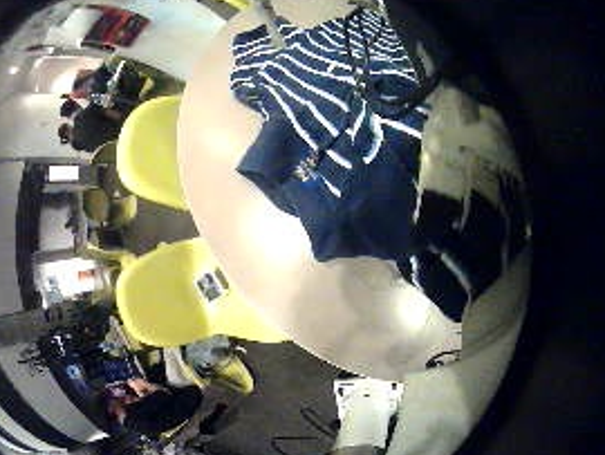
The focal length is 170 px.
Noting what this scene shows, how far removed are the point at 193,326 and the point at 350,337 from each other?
0.72 m

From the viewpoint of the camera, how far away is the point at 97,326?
1039 millimetres

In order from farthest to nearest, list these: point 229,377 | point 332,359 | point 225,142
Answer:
point 229,377
point 225,142
point 332,359

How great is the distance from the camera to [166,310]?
1.640 feet

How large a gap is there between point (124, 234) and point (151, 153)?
292.9 cm

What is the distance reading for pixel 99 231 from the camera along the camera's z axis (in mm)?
1447

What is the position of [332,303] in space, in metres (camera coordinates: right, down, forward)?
(0.044, 0.095, 0.213)

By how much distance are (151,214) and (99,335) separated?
100.51 inches

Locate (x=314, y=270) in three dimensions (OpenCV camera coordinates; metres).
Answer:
(0.017, 0.054, 0.220)

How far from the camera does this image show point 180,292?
594 mm

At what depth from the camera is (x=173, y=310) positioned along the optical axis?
52.8cm

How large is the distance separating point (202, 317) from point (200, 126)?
0.79 meters

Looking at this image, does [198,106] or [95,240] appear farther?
[95,240]

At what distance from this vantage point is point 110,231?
1661mm

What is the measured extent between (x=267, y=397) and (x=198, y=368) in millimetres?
728

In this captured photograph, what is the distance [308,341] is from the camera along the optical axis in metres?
0.22

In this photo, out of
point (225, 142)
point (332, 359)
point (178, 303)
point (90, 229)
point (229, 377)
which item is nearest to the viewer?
point (332, 359)

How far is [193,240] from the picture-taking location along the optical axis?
65.2 centimetres

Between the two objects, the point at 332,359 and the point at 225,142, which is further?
the point at 225,142

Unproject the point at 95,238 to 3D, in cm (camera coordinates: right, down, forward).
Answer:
(-337.2, 7.4, 135.2)

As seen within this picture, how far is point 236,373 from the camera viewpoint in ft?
3.33

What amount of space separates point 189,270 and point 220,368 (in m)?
0.94

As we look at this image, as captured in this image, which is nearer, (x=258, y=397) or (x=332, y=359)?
(x=332, y=359)
